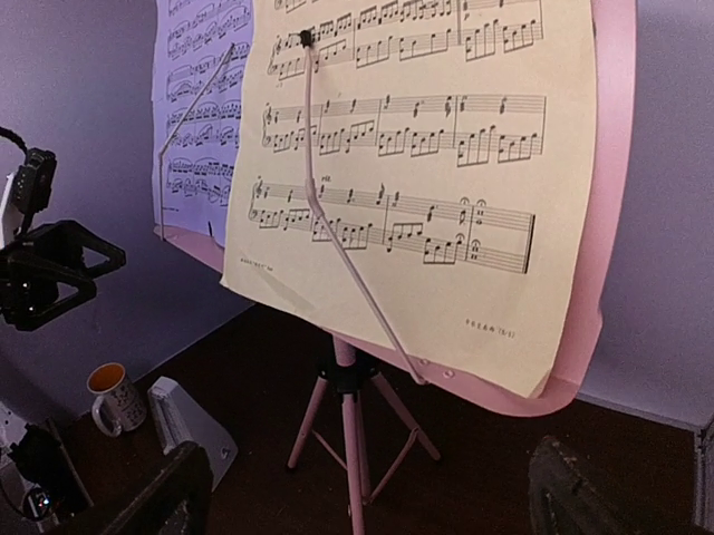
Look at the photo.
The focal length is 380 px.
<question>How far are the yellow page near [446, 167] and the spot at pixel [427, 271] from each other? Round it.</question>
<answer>approximately 5 cm</answer>
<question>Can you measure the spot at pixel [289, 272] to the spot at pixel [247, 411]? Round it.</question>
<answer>approximately 58 cm</answer>
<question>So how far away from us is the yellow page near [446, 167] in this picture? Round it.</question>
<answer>approximately 15 cm</answer>
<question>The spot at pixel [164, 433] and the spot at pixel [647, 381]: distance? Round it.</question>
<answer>approximately 85 cm</answer>
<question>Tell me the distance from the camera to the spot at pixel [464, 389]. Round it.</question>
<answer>approximately 15 cm</answer>
